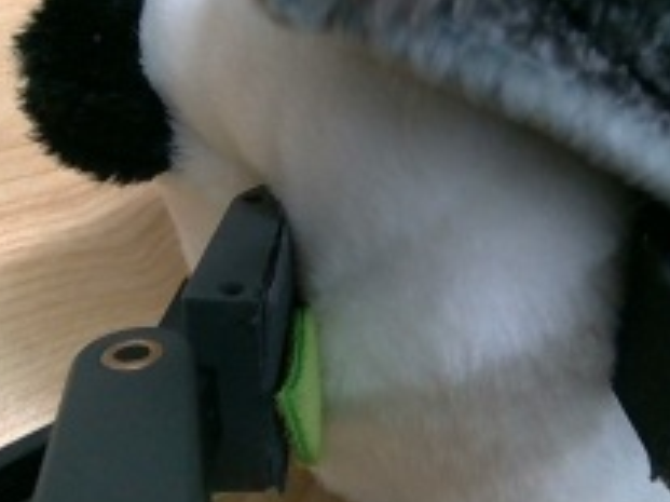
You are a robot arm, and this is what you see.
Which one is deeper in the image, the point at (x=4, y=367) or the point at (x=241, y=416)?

The point at (x=4, y=367).

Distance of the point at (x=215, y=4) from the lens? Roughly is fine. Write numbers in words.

Eleven centimetres.

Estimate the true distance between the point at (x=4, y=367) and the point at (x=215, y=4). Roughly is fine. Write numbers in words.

Eight centimetres.

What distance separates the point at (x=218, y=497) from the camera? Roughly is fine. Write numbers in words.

Thirteen centimetres.

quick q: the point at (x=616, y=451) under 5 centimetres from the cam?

Nope.

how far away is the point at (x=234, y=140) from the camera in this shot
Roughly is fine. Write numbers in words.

Ten centimetres.

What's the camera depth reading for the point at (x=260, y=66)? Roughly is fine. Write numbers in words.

Ten centimetres.

